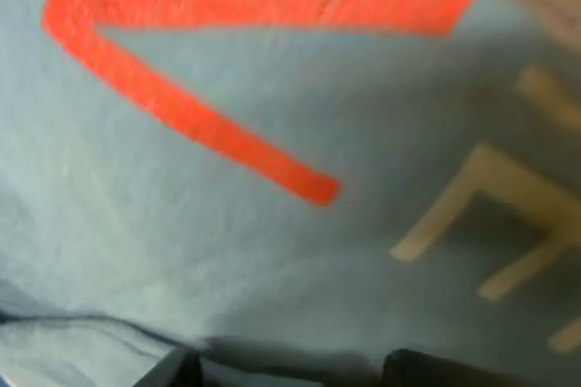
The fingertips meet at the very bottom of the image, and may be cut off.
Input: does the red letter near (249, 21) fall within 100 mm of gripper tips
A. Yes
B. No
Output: A. Yes
